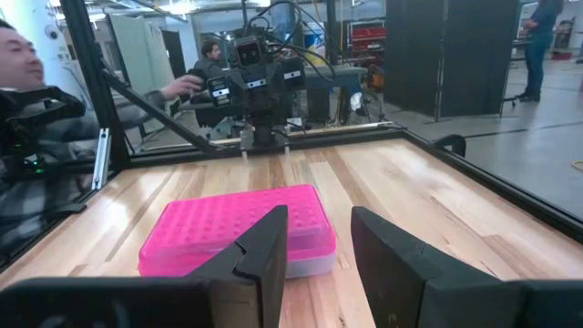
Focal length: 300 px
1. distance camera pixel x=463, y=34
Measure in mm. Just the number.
3666
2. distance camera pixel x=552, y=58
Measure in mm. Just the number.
4339
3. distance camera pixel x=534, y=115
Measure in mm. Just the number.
3938
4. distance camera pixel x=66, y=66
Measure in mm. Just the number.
3641
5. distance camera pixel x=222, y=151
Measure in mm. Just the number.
750
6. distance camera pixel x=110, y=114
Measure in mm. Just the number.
693
